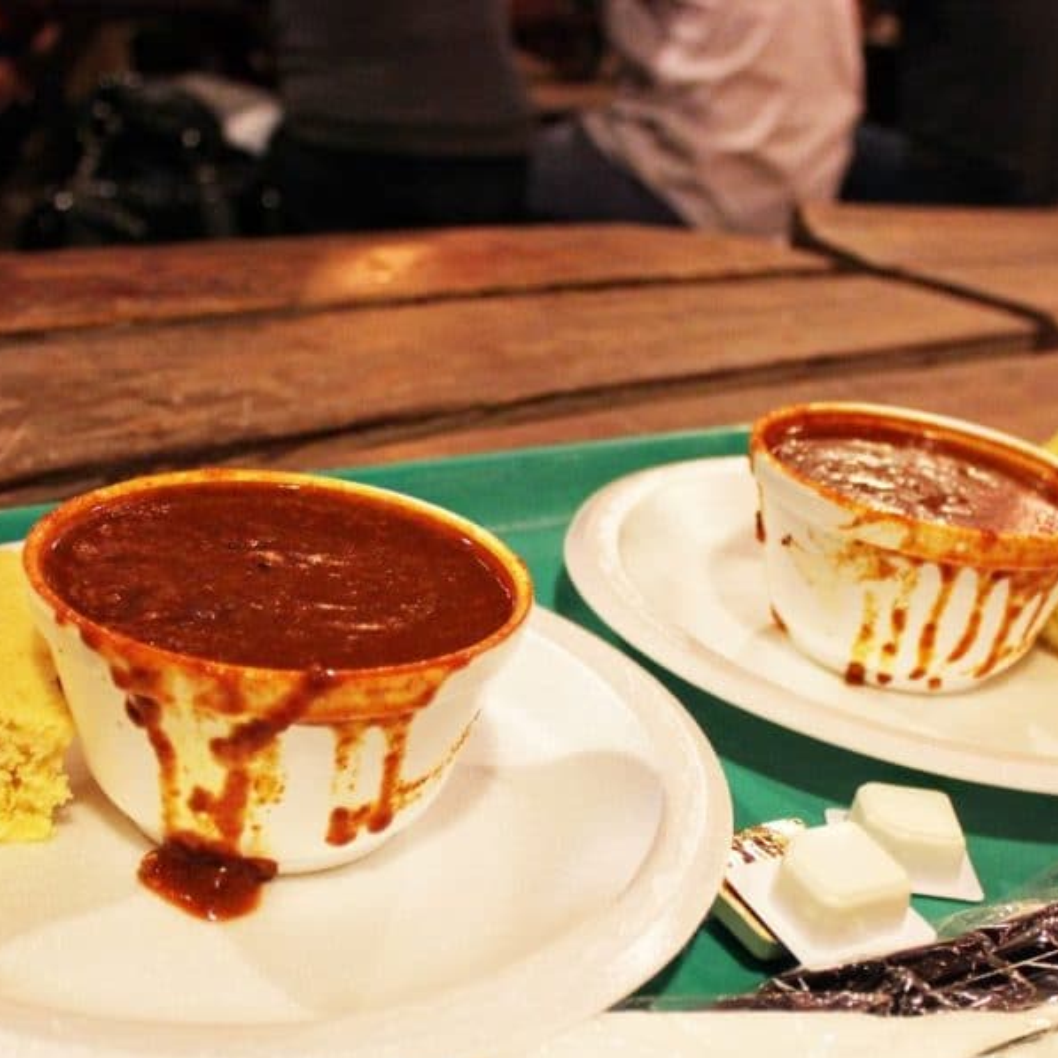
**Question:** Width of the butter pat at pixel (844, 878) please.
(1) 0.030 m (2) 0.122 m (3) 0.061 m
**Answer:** (1) 0.030 m

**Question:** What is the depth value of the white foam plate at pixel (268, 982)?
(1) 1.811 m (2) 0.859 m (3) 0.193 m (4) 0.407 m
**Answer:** (4) 0.407 m

